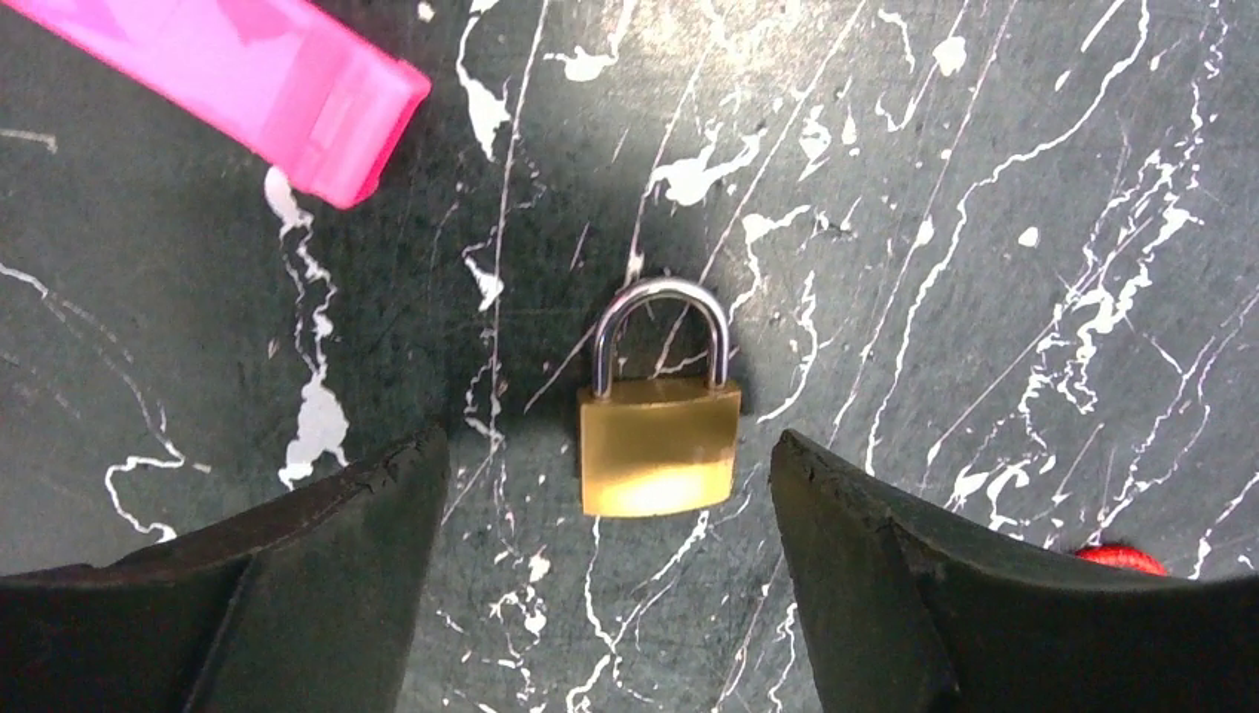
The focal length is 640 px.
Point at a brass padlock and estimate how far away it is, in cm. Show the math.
Location: (661, 430)
Opposite edges: (659, 277), (659, 516)
Apparent size = 516 - 277 = 239 px
Physical size ≈ 5.7 cm
Depth = focal length × physical size / apparent size = 640 × 5.7 / 239 = 15.3 cm
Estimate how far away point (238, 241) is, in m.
0.122
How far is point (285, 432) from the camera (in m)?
0.144
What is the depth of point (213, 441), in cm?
14.3
